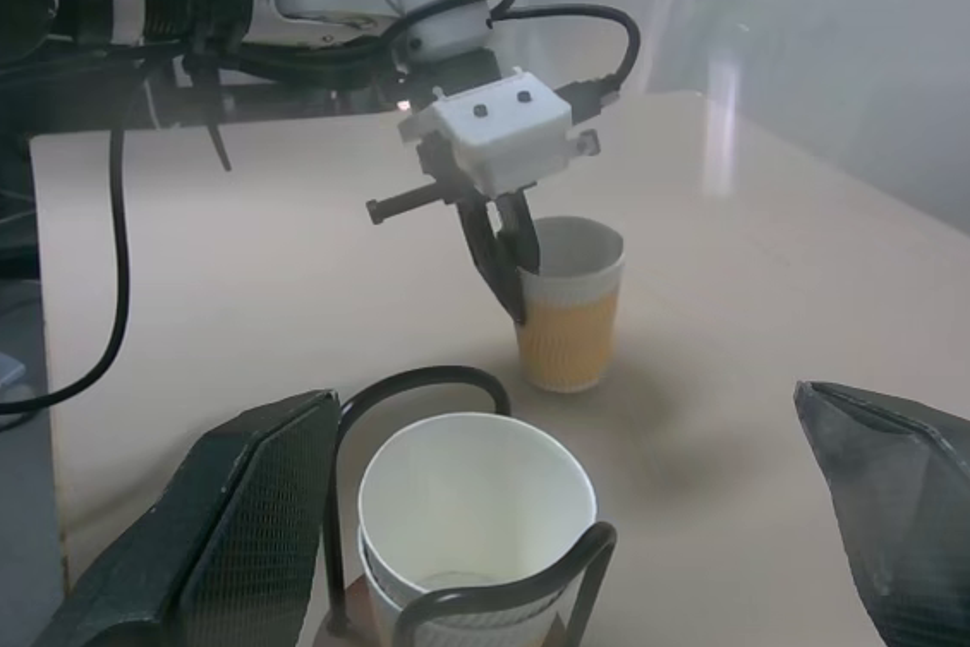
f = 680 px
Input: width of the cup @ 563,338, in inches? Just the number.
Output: 2.1
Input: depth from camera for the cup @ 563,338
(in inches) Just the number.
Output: 15.0
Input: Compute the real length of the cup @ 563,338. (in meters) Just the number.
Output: 0.103
